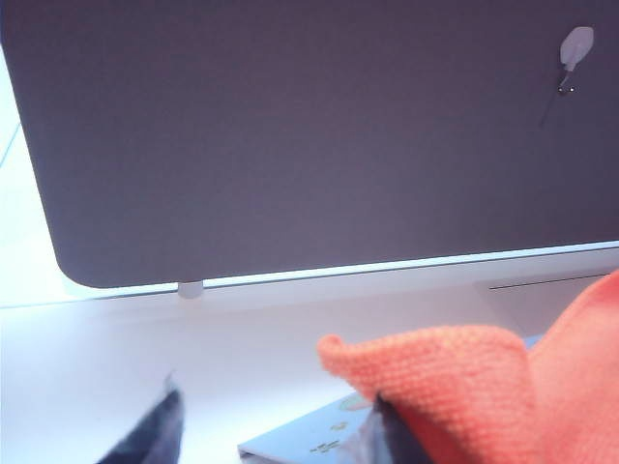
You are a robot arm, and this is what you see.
> How much distance separates the camera from the spot at x=477, y=72 in centimetres?
approx. 35.2 cm
> what depth is the spot at x=176, y=163 at
[centimetres]
approx. 32.4 cm
> Is the spot at x=193, y=147 nearer to the camera than the spot at x=14, y=276, or the other way round?
the spot at x=193, y=147
> Estimate depth: the spot at x=464, y=20. [centimetres]
approx. 32.1 cm
> Depth to the spot at x=209, y=281, please. [centimetres]
approx. 43.0 cm
> What's the depth of the spot at x=340, y=110 in this frame in centimetres?
approx. 33.7 cm
> What distance is there between the spot at x=464, y=20 and the spot at x=340, y=110 in centimetres?
approx. 10.9 cm
